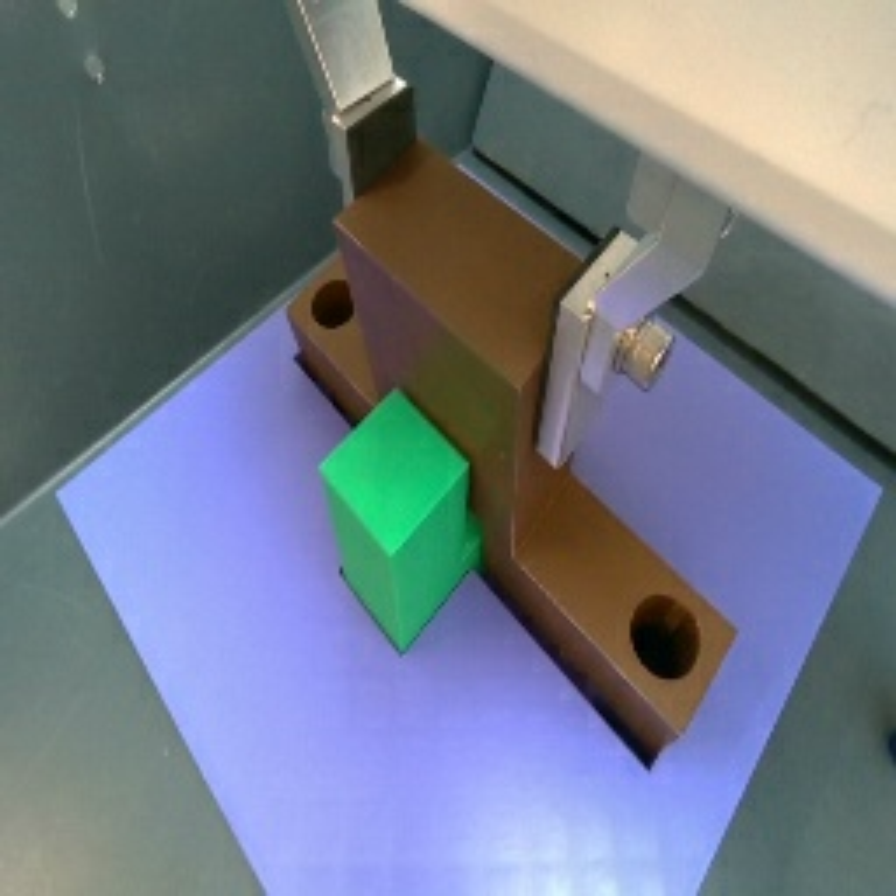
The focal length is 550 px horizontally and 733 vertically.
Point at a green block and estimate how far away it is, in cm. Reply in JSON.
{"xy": [407, 509], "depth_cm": 14.7}
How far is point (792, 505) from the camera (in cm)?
21.0
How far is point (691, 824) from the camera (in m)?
0.162
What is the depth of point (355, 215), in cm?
14.0
